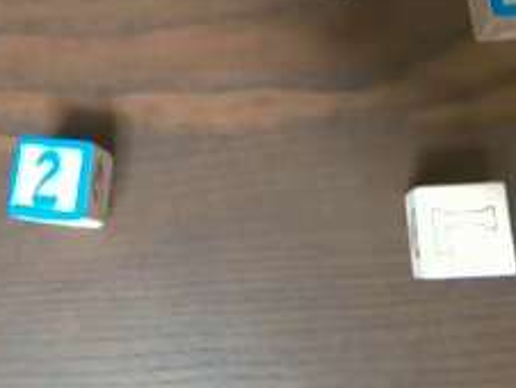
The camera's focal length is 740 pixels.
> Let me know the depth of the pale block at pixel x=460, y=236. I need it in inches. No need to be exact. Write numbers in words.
Ten inches.
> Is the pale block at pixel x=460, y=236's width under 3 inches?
Yes.
